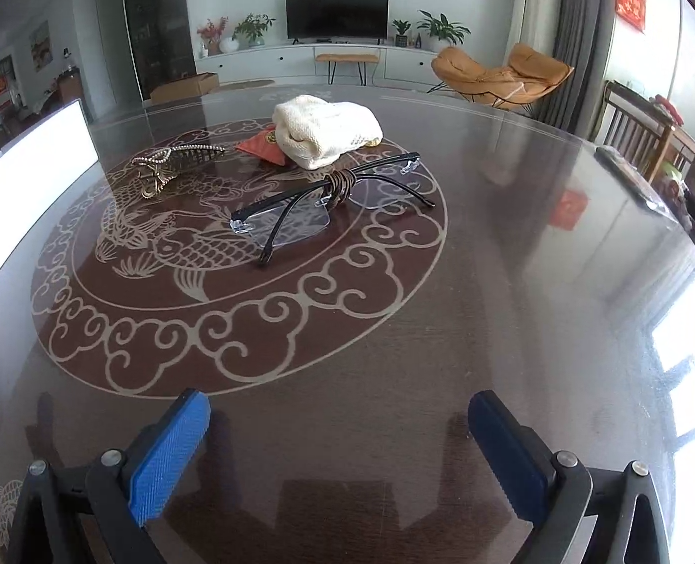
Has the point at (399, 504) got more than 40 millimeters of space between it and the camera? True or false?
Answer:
True
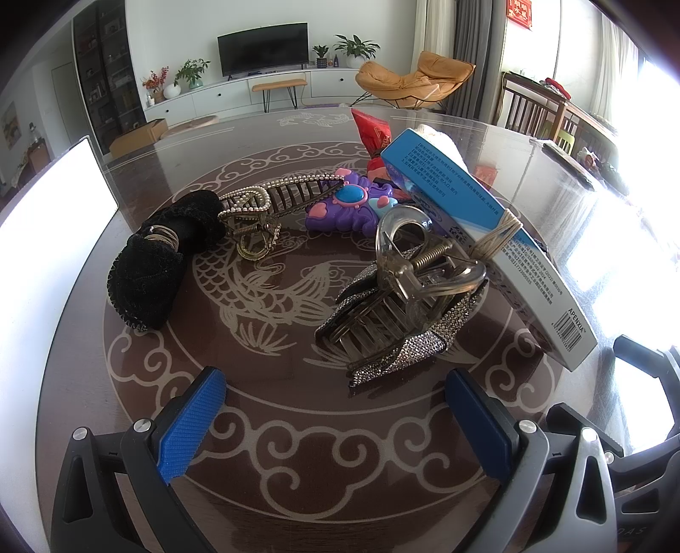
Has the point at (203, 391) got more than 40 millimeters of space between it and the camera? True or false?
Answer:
True
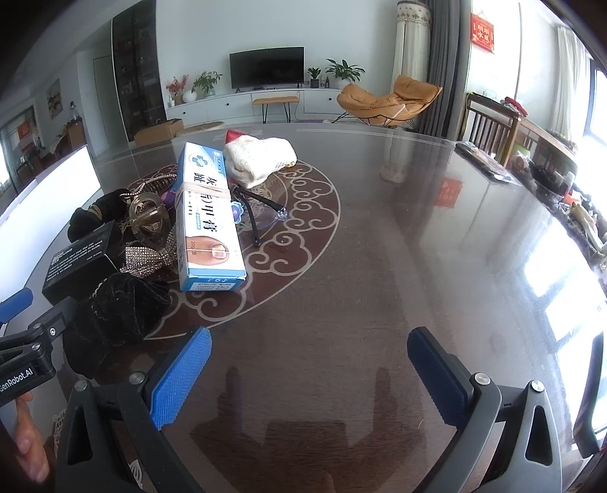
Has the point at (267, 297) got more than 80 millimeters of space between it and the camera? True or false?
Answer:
True
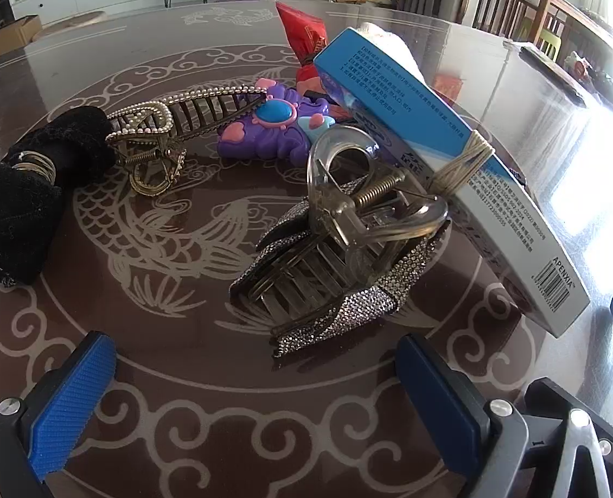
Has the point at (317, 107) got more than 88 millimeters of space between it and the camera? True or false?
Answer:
True
